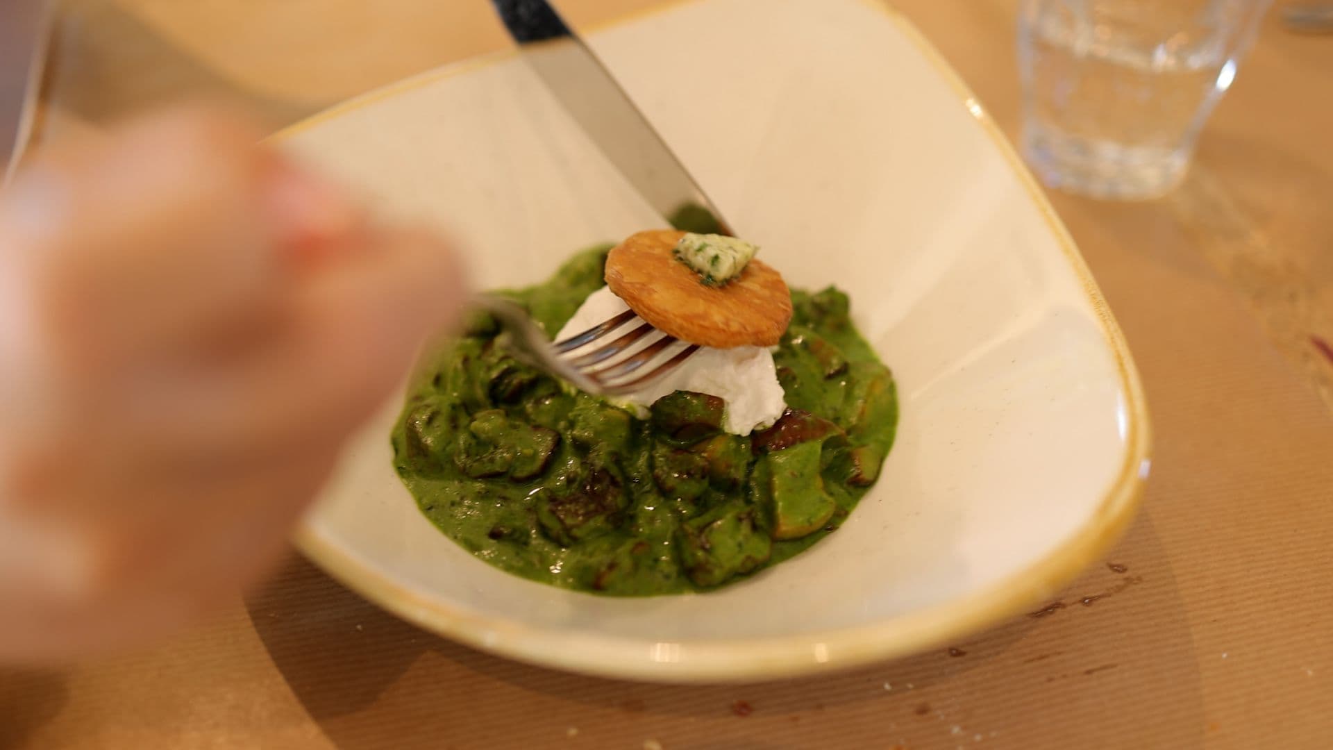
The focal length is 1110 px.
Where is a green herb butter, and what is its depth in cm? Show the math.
Location: (715, 256)
Opposite edges: (673, 251), (750, 260)
Span in the image = sqrt((750 - 673)**2 + (260 - 251)**2) = 78 px
Real span ~ 2.1 cm
Depth = focal length * real span / span in the image = 1110 * 2.1 / 78 = 29.9 cm
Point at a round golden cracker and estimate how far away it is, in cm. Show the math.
Location: (698, 299)
Opposite edges: (607, 263), (785, 324)
Span in the image = sqrt((785 - 607)**2 + (324 - 263)**2) = 188 px
Real span ~ 4.9 cm
Depth = focal length * real span / span in the image = 1110 * 4.9 / 188 = 28.9 cm
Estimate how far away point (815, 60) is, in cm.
38.3
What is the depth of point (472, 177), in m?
0.370
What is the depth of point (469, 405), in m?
0.314
